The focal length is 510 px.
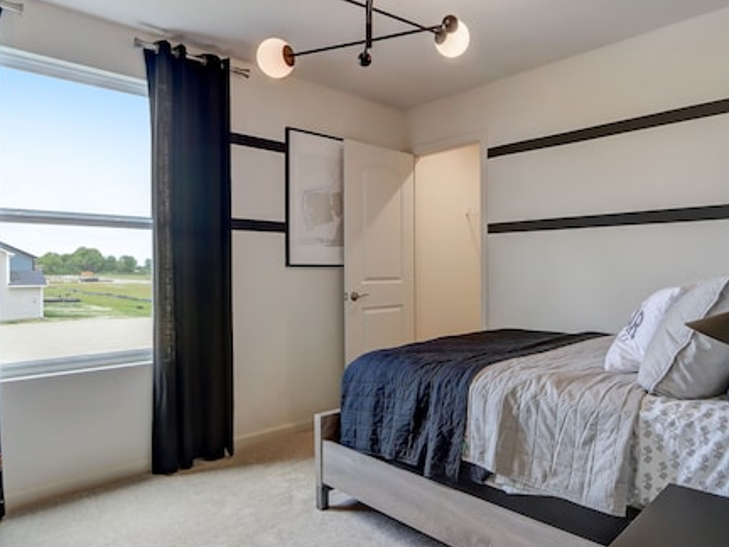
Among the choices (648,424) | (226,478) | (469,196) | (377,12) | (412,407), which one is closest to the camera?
(648,424)

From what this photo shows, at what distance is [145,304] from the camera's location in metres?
3.20

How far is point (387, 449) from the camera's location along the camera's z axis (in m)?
2.12

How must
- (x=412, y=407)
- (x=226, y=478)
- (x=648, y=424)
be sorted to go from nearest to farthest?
(x=648, y=424) < (x=412, y=407) < (x=226, y=478)

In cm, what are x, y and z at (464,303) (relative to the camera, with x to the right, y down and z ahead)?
(97, 28, 474)

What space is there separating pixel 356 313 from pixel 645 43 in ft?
8.61

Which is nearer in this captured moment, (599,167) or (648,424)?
(648,424)

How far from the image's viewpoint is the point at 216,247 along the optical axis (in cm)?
321

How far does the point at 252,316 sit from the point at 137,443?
3.17 feet

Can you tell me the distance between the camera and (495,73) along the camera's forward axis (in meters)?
3.48

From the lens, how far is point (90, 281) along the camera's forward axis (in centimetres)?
300

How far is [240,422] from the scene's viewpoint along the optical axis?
11.3 ft

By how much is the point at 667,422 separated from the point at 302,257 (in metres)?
2.75

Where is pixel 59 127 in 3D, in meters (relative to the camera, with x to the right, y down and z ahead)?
(-1.60, -0.78, 2.92)

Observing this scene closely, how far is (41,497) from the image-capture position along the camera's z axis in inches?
110

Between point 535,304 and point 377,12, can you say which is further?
point 535,304

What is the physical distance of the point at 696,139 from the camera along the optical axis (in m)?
2.60

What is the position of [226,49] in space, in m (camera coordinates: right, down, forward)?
(-0.84, -1.40, 3.28)

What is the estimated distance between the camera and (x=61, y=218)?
9.51 feet

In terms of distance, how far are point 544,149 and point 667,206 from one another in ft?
3.03

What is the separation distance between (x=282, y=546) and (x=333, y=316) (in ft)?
6.35

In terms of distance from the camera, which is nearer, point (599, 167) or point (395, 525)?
point (395, 525)

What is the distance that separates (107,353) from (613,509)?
8.93 ft
